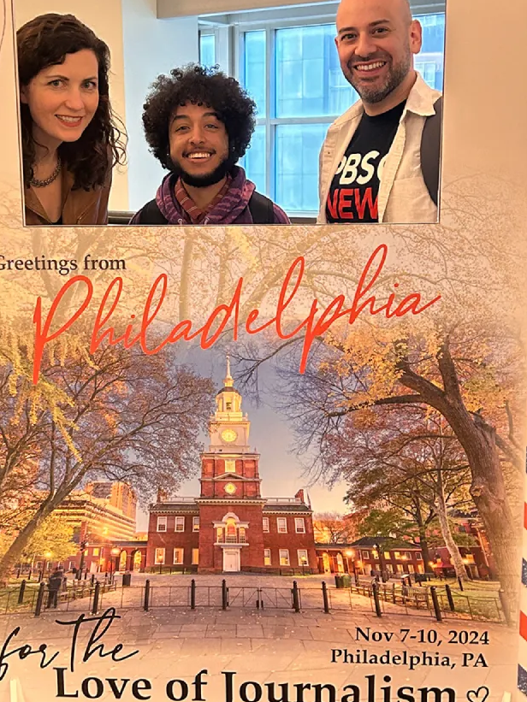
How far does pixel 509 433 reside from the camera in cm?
161

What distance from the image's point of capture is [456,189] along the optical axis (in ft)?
4.94

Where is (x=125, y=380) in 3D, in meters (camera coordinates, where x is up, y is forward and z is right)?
(-0.05, 1.60, -0.23)

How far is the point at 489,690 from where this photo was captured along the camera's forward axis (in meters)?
1.70

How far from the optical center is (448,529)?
5.43 ft

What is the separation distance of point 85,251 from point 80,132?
7.4 inches

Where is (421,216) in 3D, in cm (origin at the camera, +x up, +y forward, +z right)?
(21, 152, 25)

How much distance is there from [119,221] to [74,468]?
43 centimetres

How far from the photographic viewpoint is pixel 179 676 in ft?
5.67

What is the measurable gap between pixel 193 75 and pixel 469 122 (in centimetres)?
43

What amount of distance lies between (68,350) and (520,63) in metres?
0.84

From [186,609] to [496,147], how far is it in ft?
3.06

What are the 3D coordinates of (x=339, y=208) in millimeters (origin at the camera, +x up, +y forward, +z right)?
(226, 1525, 118)

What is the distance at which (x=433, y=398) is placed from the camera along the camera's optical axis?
1601 millimetres

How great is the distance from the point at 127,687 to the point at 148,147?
95cm

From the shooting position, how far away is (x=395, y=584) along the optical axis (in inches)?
65.6

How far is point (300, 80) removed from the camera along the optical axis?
2.59 metres

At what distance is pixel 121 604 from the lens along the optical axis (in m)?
1.69
